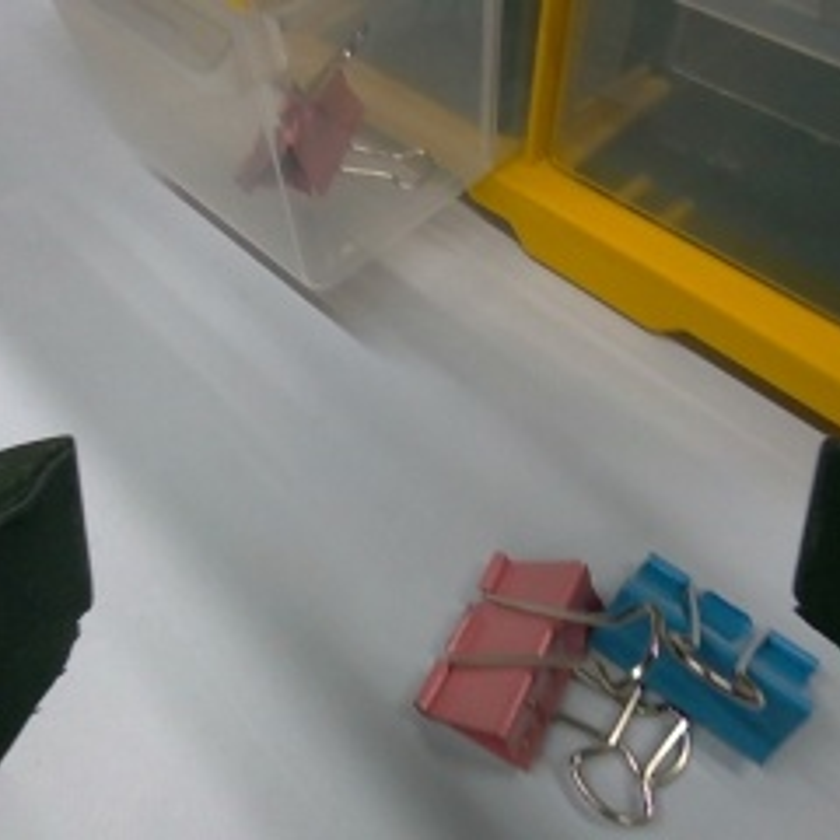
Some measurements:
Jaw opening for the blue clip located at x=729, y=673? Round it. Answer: around 1 inch
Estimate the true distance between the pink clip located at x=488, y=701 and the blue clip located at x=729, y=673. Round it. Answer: around 2 inches
